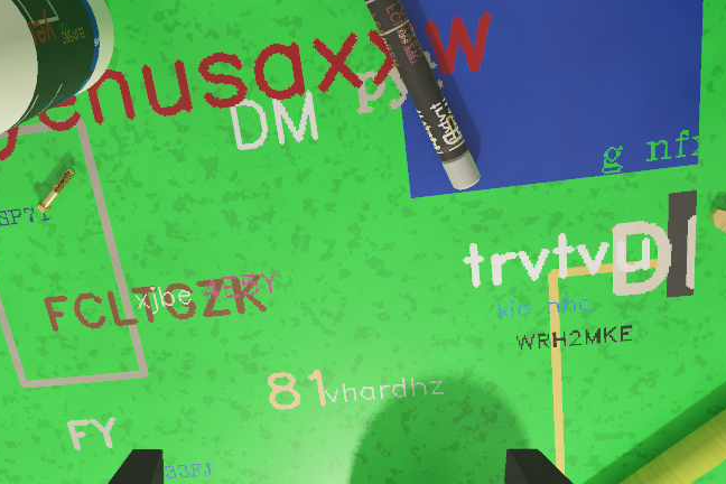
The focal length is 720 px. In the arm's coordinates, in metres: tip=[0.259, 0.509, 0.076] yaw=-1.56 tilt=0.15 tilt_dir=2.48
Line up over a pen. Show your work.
Pen: at (411, 64)
Spot straight below the gripper: (343, 238)
Gap right in the image ≈ 0.020 m
Gap up in the image ≈ 0.064 m
Image right, in the arm's axes = (cos(yaw), sin(yaw)) = (cos(-1.56), sin(-1.56)) = (0.011, -1.000)
Image up, in the arm's axes = (-sin(yaw), cos(yaw)) = (1.000, 0.011)
Move = gap right · image right + gap up · image up = 0.020 · (0.011, -1.000) + 0.064 · (1.000, 0.011) = (0.064, -0.019) m
New position = tip + move = (0.259, 0.509) + (0.064, -0.019) = (0.323, 0.490) m
Length of the move = √(0.064² + (-0.019)²) = 0.067 m
Lined up to begin with (within 0.02 m)? 0.067 ≥ 0.02, so no
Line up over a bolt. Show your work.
Bolt: at (55, 192)
Spot straight below the gripper: (343, 238)
Gap right in the image ≈ -0.103 m
Gap up in the image ≈ 0.016 m
Image right, in the arm's axes = (cos(yaw), sin(yaw)) = (cos(-1.56), sin(-1.56)) = (0.011, -1.000)
Image up, in the arm's axes = (-sin(yaw), cos(yaw)) = (1.000, 0.011)
Move = gap right · image right + gap up · image up = -0.103 · (0.011, -1.000) + 0.016 · (1.000, 0.011) = (0.015, 0.103) m
New position = tip + move = (0.259, 0.509) + (0.015, 0.103) = (0.274, 0.612) m
Length of the move = √(0.015² + 0.103²) = 0.104 m
Lined up to begin with (within 0.02 m)? 0.104 ≥ 0.02, so no
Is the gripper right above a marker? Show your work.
Marker: at (704, 446)
Spot straight below the gripper: (343, 238)
Gap right in the image ≈ 0.132 m
Gap up in the image ≈ -0.072 m
Image right, in the arm's axes = (cos(yaw), sin(yaw)) = (cos(-1.56), sin(-1.56)) = (0.011, -1.000)
Image up, in the arm's axes = (-sin(yaw), cos(yaw)) = (1.000, 0.011)
Move = gap right · image right + gap up · image up = 0.132 · (0.011, -1.000) + (-0.072) · (1.000, 0.011) = (-0.071, -0.133) m
New position = tip + move = (0.259, 0.509) + (-0.071, -0.133) = (0.188, 0.376) m
Length of the move = √((-0.071)² + (-0.133)²) = 0.151 m
Lined up (within 0.02 m)? 0.151 ≥ 0.02, so no
